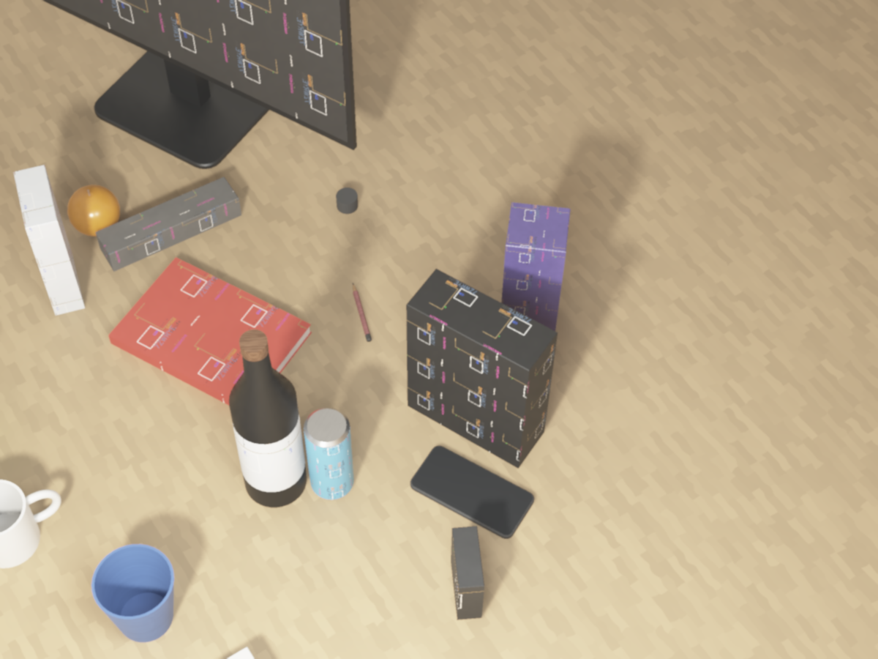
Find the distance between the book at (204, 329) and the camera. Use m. 1.92
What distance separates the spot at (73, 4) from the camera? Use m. 2.12
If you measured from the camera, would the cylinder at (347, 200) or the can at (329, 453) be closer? can
